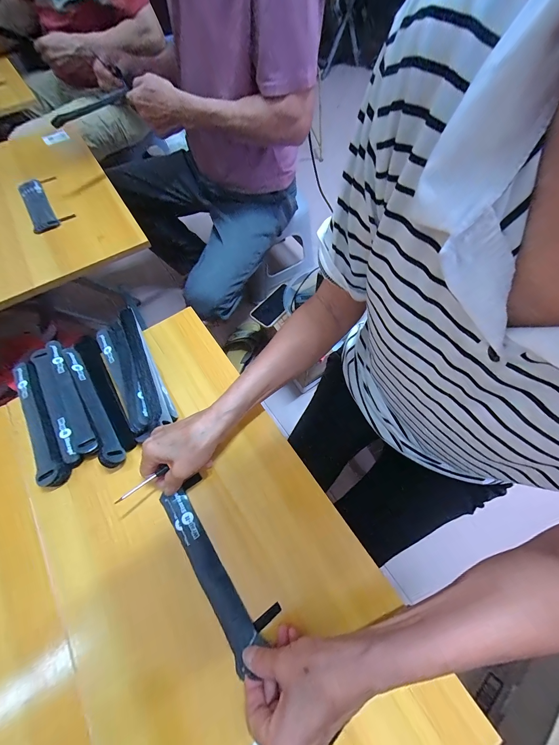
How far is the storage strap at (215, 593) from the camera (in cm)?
30.7
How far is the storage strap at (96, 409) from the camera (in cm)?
38.2
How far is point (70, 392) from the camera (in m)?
0.384
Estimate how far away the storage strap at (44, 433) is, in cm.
37.4
